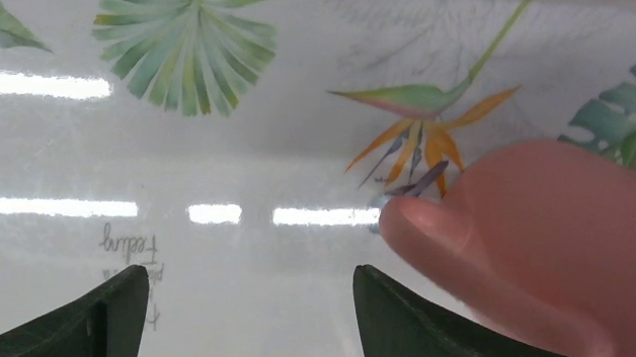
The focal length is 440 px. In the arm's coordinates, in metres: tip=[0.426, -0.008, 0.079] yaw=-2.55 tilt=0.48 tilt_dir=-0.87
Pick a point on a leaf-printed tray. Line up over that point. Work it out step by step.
Leaf-printed tray: pixel (84, 126)
Spot straight below the gripper: (258, 208)
Offset right in the image ~ -0.075 m
Offset up in the image ~ 0.037 m
Image right, in the arm's axes = (cos(yaw), sin(yaw)) = (cos(-2.55), sin(-2.55)) = (-0.830, -0.558)
Image up, in the arm's axes = (-sin(yaw), cos(yaw)) = (0.558, -0.830)
Move = offset right * image right + offset up * image up = -0.075 * (-0.830, -0.558) + 0.037 * (0.558, -0.830) = (0.083, 0.011) m
New position = tip + move = (0.426, -0.008) + (0.083, 0.011) = (0.509, 0.003) m
Length of the move = sqrt(0.083**2 + 0.011**2) = 0.084 m
Lined up before moving (within 0.02 m)? 0.084 >= 0.02, so no
